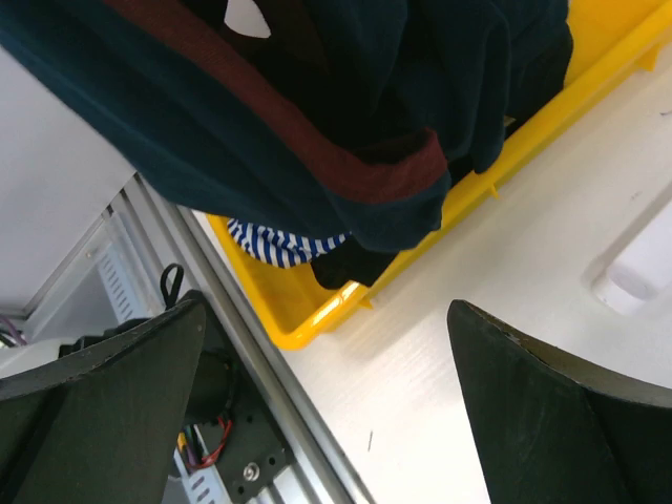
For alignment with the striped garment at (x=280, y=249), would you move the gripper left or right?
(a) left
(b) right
a
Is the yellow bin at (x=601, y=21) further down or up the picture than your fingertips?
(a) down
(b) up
b
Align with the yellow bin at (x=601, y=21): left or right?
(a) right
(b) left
a
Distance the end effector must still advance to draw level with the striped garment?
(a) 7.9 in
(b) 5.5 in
b
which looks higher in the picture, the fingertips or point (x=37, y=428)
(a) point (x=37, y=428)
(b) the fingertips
b
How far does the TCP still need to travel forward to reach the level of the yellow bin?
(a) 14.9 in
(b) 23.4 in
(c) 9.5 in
c
